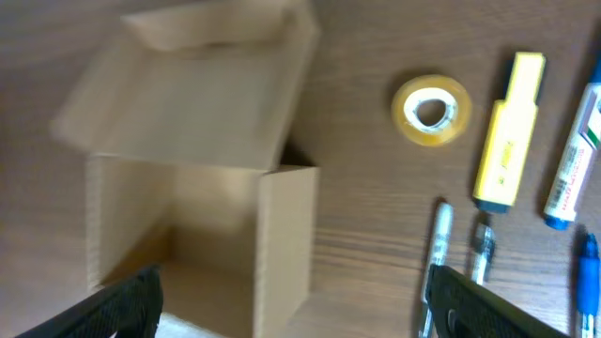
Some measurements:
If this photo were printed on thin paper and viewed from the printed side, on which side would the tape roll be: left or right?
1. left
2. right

2

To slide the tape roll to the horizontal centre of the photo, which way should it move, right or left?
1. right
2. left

2

